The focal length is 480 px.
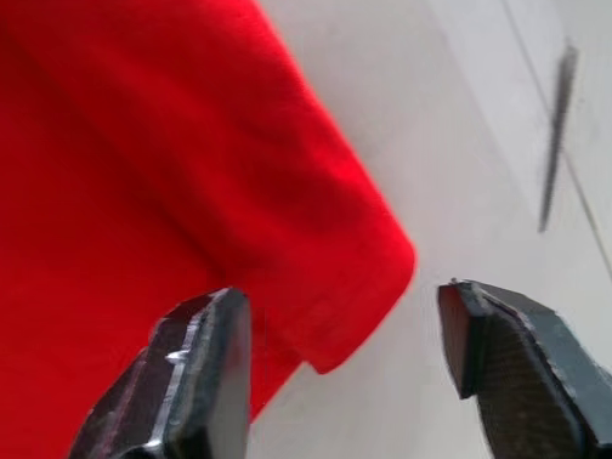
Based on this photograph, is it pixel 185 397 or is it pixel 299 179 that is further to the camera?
pixel 299 179

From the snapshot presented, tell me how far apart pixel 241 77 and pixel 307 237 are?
0.038 meters

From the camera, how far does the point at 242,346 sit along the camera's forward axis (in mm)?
85

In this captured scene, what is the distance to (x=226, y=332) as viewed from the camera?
0.245 ft

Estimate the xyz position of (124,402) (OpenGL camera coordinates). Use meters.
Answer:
(-0.024, -0.023, -0.062)

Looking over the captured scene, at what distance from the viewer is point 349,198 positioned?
0.375ft

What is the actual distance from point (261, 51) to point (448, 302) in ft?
0.214

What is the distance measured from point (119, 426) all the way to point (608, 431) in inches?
2.38

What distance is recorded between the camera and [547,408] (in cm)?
6.3

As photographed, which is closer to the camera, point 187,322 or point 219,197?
point 187,322

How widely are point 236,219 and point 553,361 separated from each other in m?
0.066

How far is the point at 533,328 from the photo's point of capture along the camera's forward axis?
7.1 centimetres

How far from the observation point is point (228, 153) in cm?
10.2

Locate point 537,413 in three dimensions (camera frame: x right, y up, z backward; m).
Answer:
(0.033, -0.026, -0.066)

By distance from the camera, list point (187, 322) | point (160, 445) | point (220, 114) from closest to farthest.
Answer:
1. point (160, 445)
2. point (187, 322)
3. point (220, 114)

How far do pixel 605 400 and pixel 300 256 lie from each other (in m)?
0.066

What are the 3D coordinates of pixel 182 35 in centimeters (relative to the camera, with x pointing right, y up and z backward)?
(-2.4, 3.8, -9.3)

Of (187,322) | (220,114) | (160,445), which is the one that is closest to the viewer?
(160,445)

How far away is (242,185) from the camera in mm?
104

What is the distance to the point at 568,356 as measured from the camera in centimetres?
6.6

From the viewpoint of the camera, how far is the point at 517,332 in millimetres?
72

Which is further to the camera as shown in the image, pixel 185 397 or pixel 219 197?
pixel 219 197
